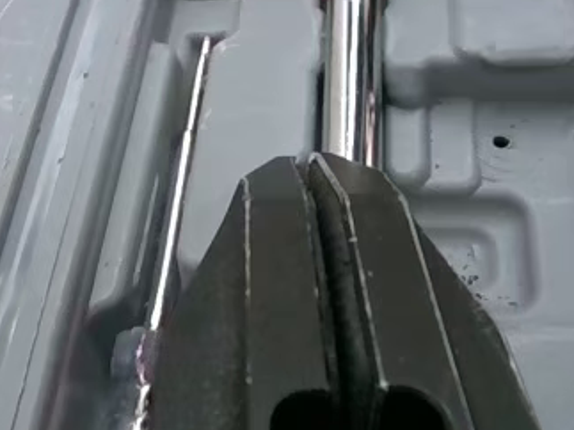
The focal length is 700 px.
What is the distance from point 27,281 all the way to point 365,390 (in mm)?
65

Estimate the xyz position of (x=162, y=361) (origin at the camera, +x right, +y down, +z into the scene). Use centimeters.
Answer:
(-1.1, 1.3, 6.2)

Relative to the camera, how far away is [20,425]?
93mm

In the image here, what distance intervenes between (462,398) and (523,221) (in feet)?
0.190

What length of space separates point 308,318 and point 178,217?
0.054 m

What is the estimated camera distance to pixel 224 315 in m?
0.067

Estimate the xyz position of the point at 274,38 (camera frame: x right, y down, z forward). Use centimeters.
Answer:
(-0.2, -3.3, 13.0)

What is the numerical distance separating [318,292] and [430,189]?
5.1cm

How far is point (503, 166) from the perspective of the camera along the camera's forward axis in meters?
0.116

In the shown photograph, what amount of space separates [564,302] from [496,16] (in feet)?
0.171

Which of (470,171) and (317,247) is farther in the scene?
(470,171)

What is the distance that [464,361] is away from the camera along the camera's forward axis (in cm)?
6.4

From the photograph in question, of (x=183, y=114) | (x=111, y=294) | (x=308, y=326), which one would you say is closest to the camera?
(x=308, y=326)

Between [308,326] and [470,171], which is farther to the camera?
[470,171]

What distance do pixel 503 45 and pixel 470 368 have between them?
7.3 centimetres

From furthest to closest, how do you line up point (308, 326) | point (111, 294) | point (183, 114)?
1. point (183, 114)
2. point (111, 294)
3. point (308, 326)

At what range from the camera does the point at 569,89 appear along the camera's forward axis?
0.395ft

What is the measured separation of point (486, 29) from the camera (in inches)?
4.78

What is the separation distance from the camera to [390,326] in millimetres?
64

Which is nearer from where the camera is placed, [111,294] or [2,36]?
[111,294]

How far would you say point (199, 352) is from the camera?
6.2 centimetres

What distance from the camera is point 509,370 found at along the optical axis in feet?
0.213

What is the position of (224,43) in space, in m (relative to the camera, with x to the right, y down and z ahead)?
(-0.012, -0.033, 0.132)
